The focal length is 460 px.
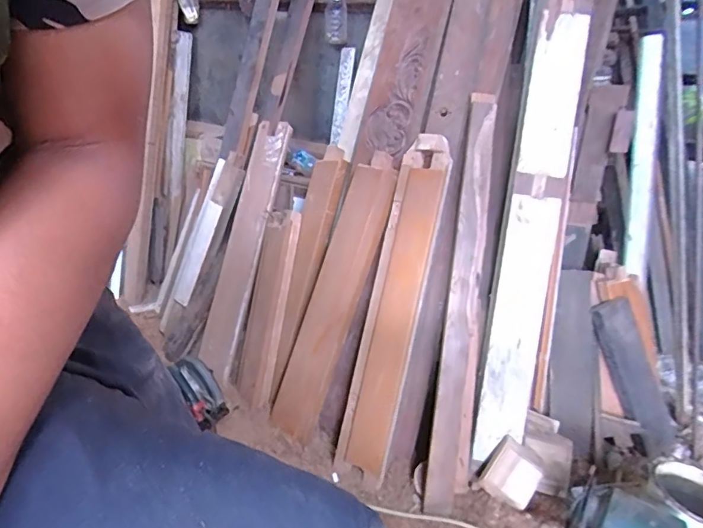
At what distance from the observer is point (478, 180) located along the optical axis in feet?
4.045

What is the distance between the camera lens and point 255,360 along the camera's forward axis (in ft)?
4.912

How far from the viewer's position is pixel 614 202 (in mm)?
1932

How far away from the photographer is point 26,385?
0.233 metres

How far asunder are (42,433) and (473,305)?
1104 mm

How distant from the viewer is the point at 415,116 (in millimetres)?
1334

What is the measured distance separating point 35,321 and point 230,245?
57.06 inches

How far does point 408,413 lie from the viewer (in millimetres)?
1289

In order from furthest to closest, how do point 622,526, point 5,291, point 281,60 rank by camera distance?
1. point 281,60
2. point 622,526
3. point 5,291

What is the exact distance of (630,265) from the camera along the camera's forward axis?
5.133 ft

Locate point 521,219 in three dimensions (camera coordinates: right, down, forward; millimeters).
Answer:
(427, -111, 1159)

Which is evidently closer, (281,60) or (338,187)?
(338,187)

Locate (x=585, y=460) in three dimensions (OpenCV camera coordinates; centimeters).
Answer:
(67.8, 56.9, 133.8)

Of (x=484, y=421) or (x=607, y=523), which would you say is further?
(x=484, y=421)

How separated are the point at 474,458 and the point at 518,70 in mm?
1071

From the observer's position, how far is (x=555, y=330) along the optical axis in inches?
52.41

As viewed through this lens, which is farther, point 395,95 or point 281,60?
point 281,60

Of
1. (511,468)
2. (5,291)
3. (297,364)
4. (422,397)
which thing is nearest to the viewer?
(5,291)

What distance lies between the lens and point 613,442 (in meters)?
1.350

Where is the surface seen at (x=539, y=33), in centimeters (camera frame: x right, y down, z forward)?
(48.7, -59.8, 119.9)

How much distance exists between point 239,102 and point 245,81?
9.5 centimetres

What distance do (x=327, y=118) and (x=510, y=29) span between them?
795 mm

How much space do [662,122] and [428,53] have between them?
72.5cm
